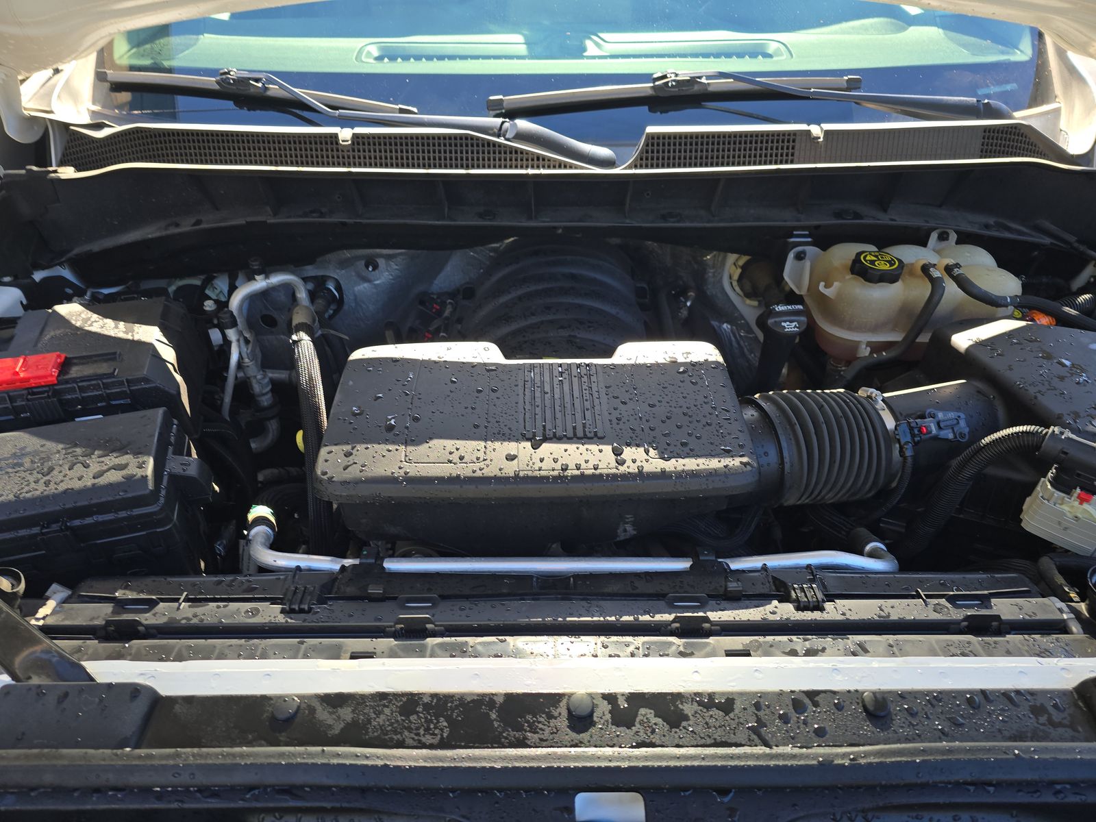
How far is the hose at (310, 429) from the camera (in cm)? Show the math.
Endpoints: (302, 304), (324, 553)
Real size: about 30.0 cm
Size in pixels = sqrt((324 - 302)^2 + (553 - 304)^2) = 250 px
Focal length: about 730 px
Depth = focal length * real size / size in pixels = 730 * 30.0 / 250 = 87.6 cm
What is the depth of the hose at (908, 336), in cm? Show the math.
Endpoints: (934, 264), (841, 388)
Real size: about 19.2 cm
Size in pixels = sqrt((934 - 841)^2 + (388 - 264)^2) = 155 px
Depth = focal length * real size / size in pixels = 730 * 19.2 / 155 = 90.4 cm
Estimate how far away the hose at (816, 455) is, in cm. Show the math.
Endpoints: (750, 399), (895, 479)
Real size: about 18.6 cm
Size in pixels = sqrt((895 - 750)^2 + (479 - 399)^2) = 166 px
Depth = focal length * real size / size in pixels = 730 * 18.6 / 166 = 81.8 cm
